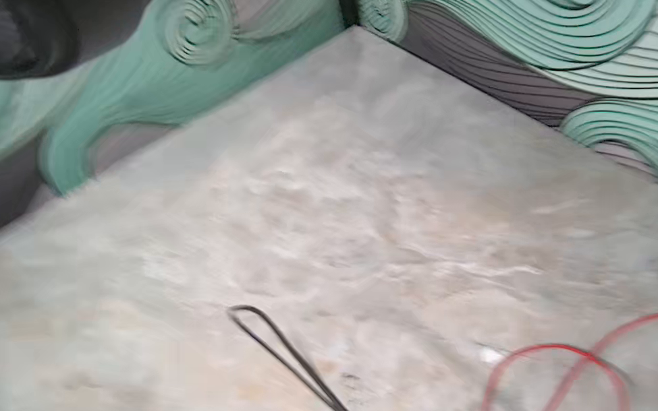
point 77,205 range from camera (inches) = 27.4
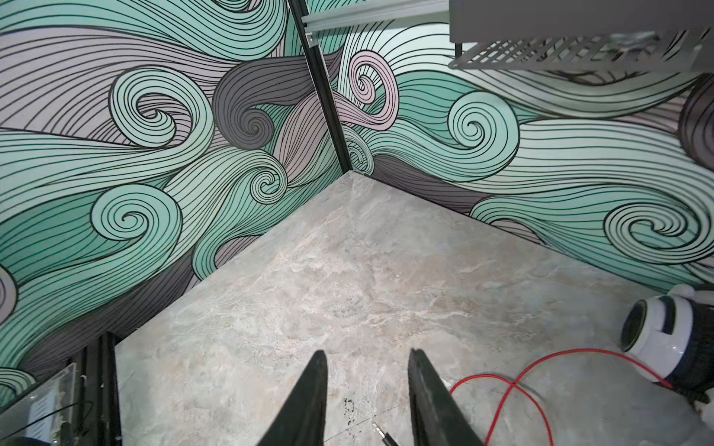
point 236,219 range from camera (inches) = 27.4
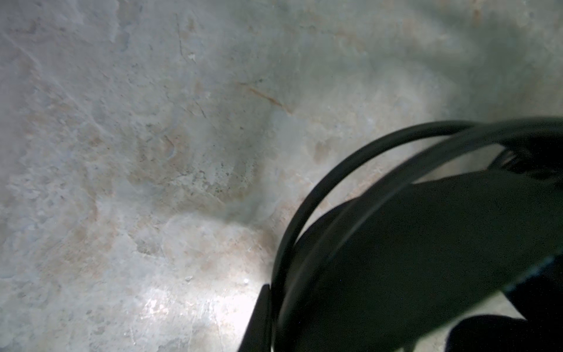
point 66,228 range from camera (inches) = 3.9
